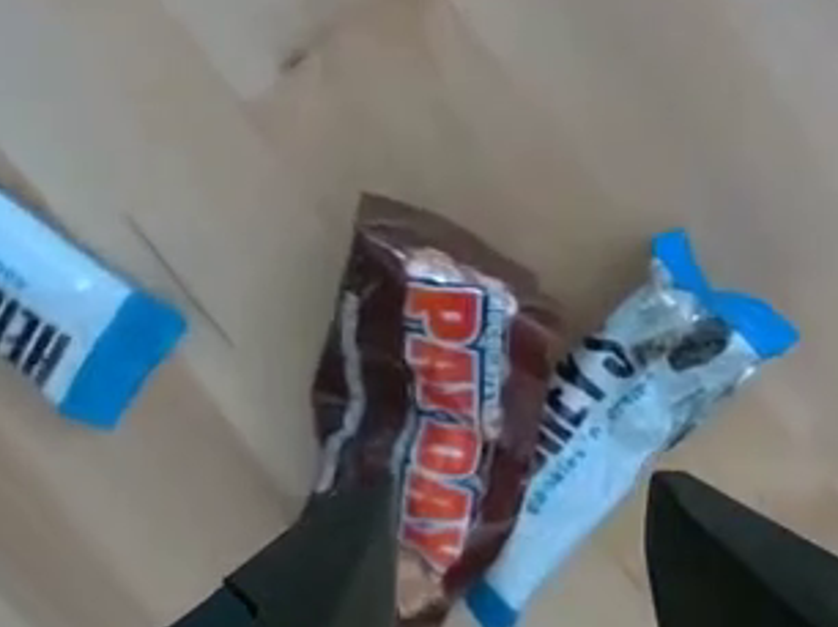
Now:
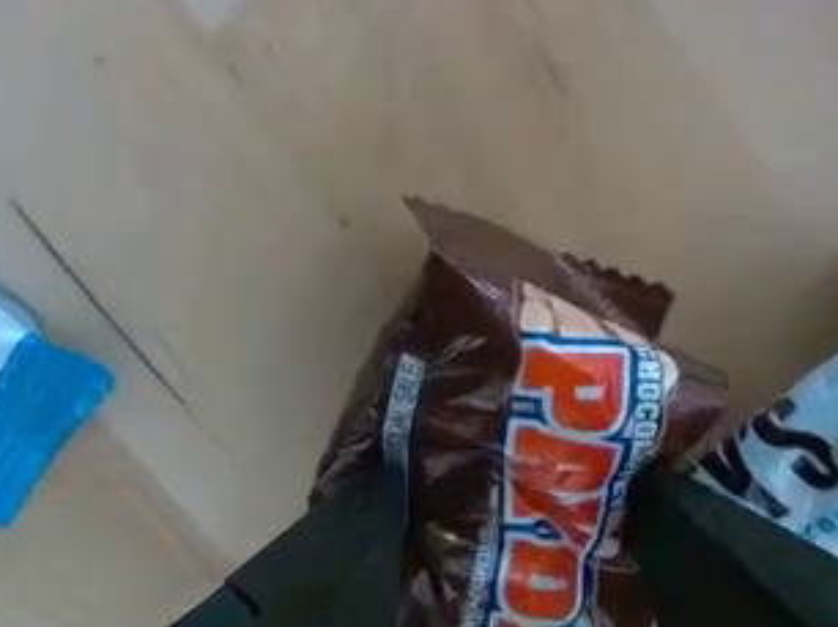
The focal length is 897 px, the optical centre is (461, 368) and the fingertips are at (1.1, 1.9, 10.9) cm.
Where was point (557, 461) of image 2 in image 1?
[436, 361]
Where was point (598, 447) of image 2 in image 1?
[462, 352]
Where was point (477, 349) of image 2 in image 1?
[381, 287]
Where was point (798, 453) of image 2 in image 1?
[606, 354]
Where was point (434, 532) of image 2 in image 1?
[374, 412]
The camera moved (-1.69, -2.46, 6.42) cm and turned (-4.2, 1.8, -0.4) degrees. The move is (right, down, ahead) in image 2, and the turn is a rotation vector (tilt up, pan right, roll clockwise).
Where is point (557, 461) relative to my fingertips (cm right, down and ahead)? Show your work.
In image 1: (436, 361)
Lens distortion: small
Corrected for the turn = (436, 361) rotated by (4.2, -1.8, 0.4) degrees = (408, 295)
Parallax in y = 295 - 461 = -166 px
Pixels from centre = 295 - 368 = -73 px
Depth = (focal length × move down - pixels from centre × move ahead) / parallax = (897 × (-2.46) - (-73) × 6.42) / (-166) = (-2206.62 - (-468.66)) / (-166) = -1737.96 / (-166) = 10.5 cm
Right of the camera = (x - centre x) × depth / focal length = (557 - 461) × 10.5 / 897 = 1.1 cm
Down from the camera = (y - centre y) × depth / focal length = (461 - 368) × 10.5 / 897 = 1.1 cm
From the fingertips = (right, down, depth) - fingertips = (1.1, 1.1, 10.5) - (1.1, 1.9, 10.9) = (0.0, -0.8, -0.4) cm
Is that point where the fingertips would close? yes
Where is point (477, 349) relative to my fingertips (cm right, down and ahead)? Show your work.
In image 1: (381, 287)
Lens distortion: small
Corrected for the turn = (381, 287) rotated by (4.2, -1.8, 0.4) degrees = (352, 219)
Parallax in y = 219 - 349 = -130 px
Pixels from centre = 219 - 368 = -149 px
Depth = (focal length × move down - pixels from centre × move ahead) / parallax = (897 × (-2.46) - (-149) × 6.42) / (-130) = (-2206.62 - (-956.58)) / (-130) = -1250.04 / (-130) = 9.6 cm
Right of the camera = (x - centre x) × depth / focal length = (477 - 461) × 9.6 / 897 = 0.2 cm
Down from the camera = (y - centre y) × depth / focal length = (349 - 368) × 9.6 / 897 = -0.2 cm
From the fingertips = (right, down, depth) - fingertips = (0.2, -0.2, 9.6) - (1.1, 1.9, 10.9) = (-0.9, -2.1, -1.3) cm
Is that point where the fingertips would close? no
